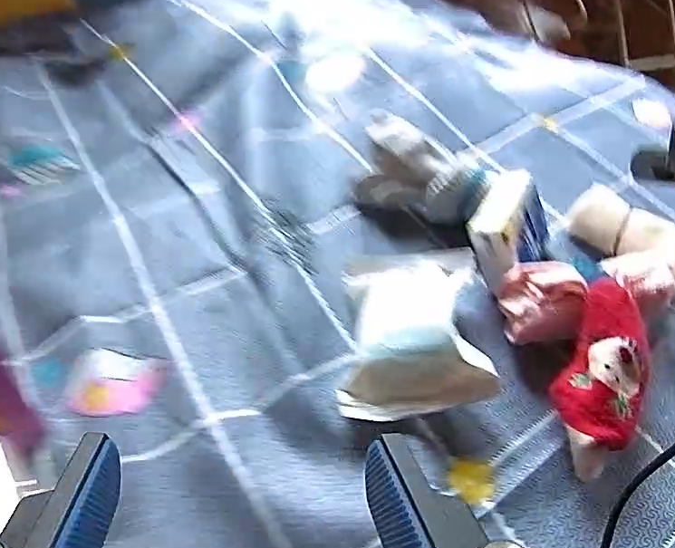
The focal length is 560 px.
- nearer the camera, the point at (303, 511) or the point at (32, 286): The point at (303, 511).
- depth reading for the point at (461, 438): 290 mm.
- estimated depth of the point at (665, 91): 608 mm.
- camera range to the point at (395, 259): 390 mm.
- the point at (0, 186) z-depth: 470 mm.
- estimated depth of the point at (533, 243): 363 mm.
